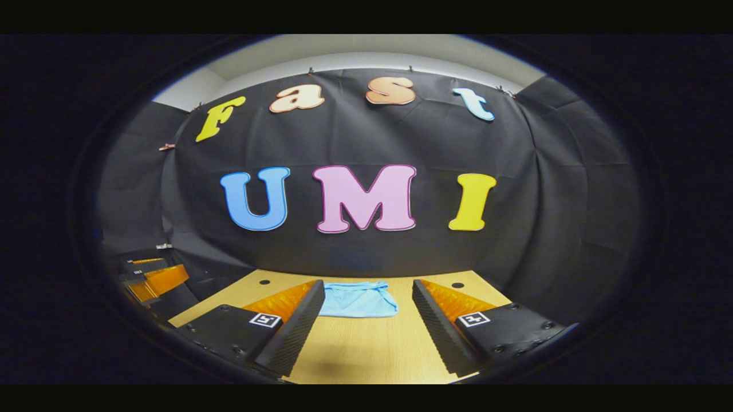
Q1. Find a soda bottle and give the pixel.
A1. This photo doesn't show any soda bottle.

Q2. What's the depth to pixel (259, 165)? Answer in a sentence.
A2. The photo places pixel (259, 165) at a depth of 0.618 m.

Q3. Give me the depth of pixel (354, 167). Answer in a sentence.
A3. From the viewpoint of this photo, pixel (354, 167) is 0.622 m away.

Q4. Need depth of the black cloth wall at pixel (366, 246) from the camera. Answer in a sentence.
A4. The photo places the black cloth wall at pixel (366, 246) at a depth of 0.721 m.

